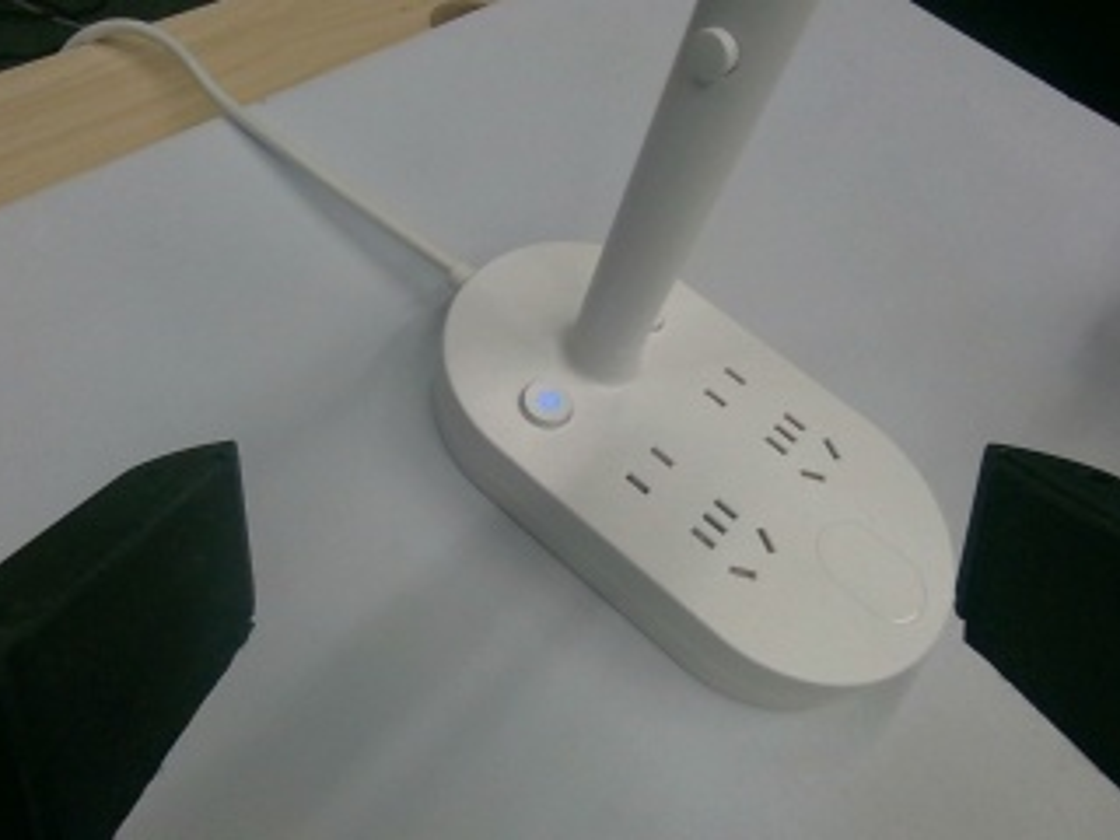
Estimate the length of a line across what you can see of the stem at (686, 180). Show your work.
Actual size ≈ 2.0 cm
Edges: (638, 157), (716, 195)
Size in pixels = √((716 - 638)² + (195 - 157)²) = 87 px
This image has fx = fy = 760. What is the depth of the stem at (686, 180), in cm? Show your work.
Depth = focal length · actual size / size in pixels = 760 · 2.0 / 87 = 17.5 cm
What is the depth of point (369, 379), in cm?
25.9
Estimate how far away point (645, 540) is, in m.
0.214
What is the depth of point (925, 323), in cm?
32.8
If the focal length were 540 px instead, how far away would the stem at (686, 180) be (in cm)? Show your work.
Depth = focal length · actual size / size in pixels = 540 · 2.0 / 87 = 12.4 cm
